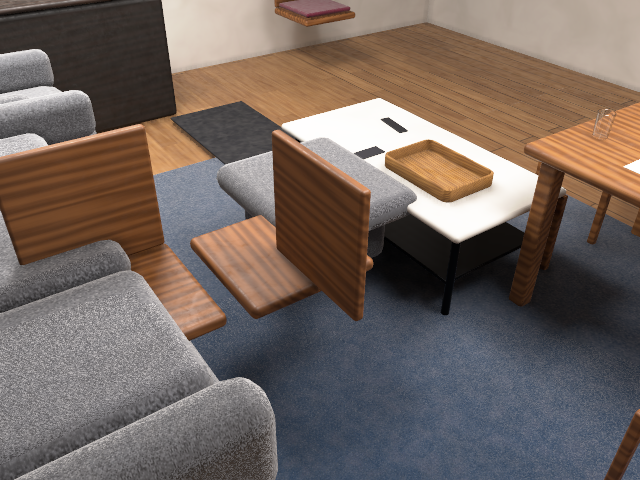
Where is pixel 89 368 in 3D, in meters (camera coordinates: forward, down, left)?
(1.497, 0.321, 0.576)

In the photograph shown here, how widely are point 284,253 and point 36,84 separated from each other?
208.6 centimetres

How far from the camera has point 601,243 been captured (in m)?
2.891

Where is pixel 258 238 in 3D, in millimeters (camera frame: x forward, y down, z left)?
(2147, -5, 221)

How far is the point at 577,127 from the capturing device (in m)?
2.278

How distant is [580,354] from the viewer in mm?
2282

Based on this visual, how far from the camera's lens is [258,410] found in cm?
129.9

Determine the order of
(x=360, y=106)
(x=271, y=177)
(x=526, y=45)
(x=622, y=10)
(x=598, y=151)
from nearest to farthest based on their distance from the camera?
1. (x=598, y=151)
2. (x=271, y=177)
3. (x=360, y=106)
4. (x=622, y=10)
5. (x=526, y=45)

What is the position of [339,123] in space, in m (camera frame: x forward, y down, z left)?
(2.978, -0.580, -0.097)

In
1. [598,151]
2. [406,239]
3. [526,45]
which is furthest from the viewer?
[526,45]

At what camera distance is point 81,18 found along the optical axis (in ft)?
11.604

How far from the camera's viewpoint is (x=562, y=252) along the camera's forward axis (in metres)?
2.828

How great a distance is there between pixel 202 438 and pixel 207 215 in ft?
6.396

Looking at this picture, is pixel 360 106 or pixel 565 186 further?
pixel 565 186

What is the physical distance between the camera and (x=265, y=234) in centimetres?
216.8

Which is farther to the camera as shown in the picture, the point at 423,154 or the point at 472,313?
the point at 423,154

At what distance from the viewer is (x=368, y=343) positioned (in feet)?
7.624

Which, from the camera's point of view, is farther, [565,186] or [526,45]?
[526,45]

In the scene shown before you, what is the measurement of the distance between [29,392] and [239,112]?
2983mm

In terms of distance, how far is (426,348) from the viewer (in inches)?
90.69

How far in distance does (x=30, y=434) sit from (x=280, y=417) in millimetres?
881

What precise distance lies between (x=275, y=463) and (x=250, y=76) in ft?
12.875

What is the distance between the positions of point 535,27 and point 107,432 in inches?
197.82
